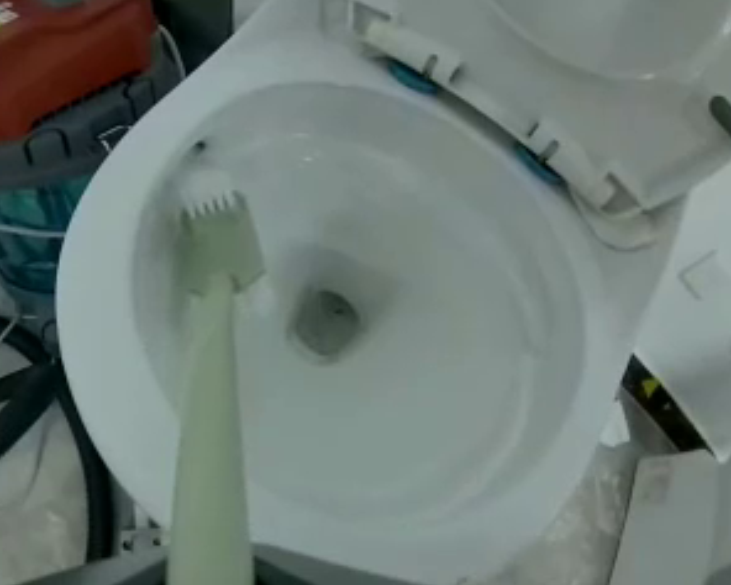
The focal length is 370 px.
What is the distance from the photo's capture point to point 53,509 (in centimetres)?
31.1

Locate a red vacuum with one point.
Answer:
(28, 55)

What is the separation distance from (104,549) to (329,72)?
23.16 inches

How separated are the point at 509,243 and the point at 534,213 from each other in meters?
0.04

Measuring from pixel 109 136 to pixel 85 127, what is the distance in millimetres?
25

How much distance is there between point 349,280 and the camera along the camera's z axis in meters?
0.47

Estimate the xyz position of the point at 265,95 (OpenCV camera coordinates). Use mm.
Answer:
(-68, -160, 286)

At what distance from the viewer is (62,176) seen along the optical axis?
262 mm

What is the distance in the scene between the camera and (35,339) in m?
0.40

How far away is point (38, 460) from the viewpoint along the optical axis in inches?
13.03

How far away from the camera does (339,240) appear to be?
419mm

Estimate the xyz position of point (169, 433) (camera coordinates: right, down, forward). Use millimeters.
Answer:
(-76, 56, 127)

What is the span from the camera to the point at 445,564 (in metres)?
0.15

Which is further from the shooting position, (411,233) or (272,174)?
(411,233)

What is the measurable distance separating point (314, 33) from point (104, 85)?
0.687ft

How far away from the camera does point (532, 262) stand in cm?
35.5

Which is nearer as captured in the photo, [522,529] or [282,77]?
[522,529]

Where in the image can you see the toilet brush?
(208,455)

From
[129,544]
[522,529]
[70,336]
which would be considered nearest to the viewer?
[70,336]

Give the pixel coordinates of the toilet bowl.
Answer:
(470, 475)
